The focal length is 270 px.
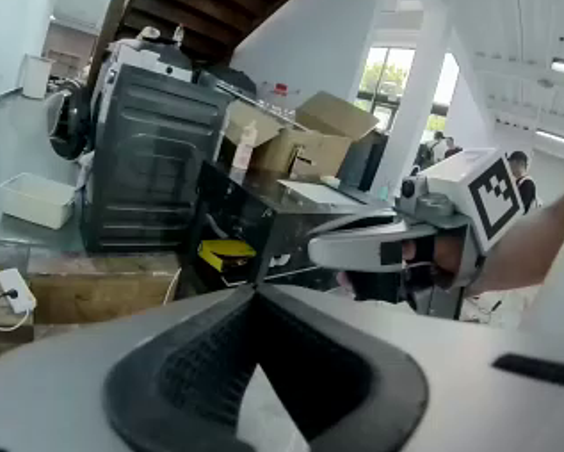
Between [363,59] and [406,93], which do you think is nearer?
[363,59]

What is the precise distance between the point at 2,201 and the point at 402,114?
9.817 ft

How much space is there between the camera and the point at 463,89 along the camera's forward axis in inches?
158.19

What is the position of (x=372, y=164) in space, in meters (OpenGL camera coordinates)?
(0.881, 0.558, -2.500)

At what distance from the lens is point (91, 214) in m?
0.98

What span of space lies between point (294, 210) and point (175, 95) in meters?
0.68

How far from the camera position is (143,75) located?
0.82 m

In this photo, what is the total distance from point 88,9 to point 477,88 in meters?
7.12

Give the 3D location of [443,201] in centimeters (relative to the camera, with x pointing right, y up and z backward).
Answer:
(13.7, 1.4, -21.5)

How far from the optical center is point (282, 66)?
2092mm

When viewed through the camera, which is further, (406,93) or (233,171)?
(406,93)

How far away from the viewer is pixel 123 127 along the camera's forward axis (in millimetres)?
882

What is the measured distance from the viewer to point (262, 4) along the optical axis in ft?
6.56

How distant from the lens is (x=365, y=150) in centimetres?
229.6

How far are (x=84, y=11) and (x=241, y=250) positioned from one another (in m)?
5.36

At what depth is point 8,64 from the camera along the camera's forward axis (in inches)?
82.57

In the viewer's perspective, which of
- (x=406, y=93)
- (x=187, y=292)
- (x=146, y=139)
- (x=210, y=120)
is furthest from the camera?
(x=406, y=93)

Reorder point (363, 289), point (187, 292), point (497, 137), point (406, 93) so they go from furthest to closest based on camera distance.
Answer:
point (497, 137) → point (406, 93) → point (187, 292) → point (363, 289)

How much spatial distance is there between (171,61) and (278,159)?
104.6cm

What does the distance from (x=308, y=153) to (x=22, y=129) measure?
2894 millimetres

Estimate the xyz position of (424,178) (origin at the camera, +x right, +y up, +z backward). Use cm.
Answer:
(13.5, 3.9, -24.1)

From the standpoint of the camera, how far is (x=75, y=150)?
4.030ft

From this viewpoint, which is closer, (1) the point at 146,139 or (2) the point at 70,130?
(1) the point at 146,139
